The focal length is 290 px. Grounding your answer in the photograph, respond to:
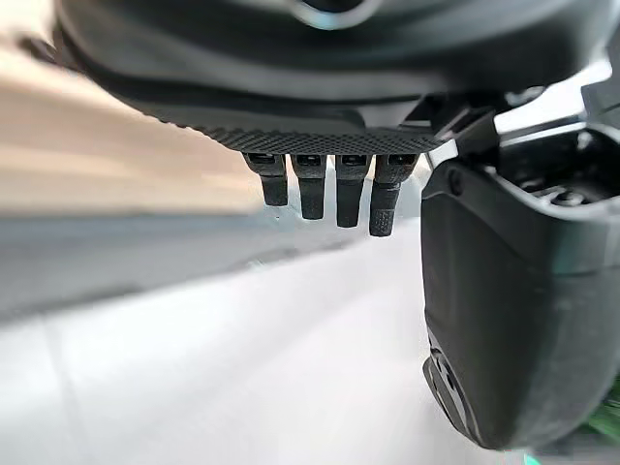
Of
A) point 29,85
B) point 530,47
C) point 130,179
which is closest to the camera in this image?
point 530,47

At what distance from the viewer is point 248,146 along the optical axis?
80 millimetres

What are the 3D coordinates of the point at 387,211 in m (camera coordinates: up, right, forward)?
(0.018, 0.036, 0.170)

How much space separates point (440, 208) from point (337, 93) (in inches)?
1.43

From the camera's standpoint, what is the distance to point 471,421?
0.089 metres

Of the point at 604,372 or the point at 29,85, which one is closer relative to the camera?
the point at 604,372

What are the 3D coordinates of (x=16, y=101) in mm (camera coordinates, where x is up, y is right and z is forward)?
(62, -136, 126)

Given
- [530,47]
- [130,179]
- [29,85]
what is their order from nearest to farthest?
[530,47]
[29,85]
[130,179]

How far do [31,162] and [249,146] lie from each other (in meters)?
0.167

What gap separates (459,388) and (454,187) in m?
0.064

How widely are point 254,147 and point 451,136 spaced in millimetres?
50

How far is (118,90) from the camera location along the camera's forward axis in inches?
2.03

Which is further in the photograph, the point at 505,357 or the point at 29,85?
the point at 29,85

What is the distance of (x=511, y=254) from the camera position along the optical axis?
0.179 ft

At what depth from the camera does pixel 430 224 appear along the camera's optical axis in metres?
0.076

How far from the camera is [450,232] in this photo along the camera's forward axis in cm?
6.9

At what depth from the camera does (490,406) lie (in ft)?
0.254

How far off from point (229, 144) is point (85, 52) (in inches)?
1.38

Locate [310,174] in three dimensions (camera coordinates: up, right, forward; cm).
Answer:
(3.3, -0.7, 14.4)

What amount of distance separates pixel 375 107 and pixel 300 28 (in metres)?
0.020

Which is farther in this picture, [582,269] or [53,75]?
[53,75]

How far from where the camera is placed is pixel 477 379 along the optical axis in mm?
79

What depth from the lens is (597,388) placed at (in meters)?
0.064
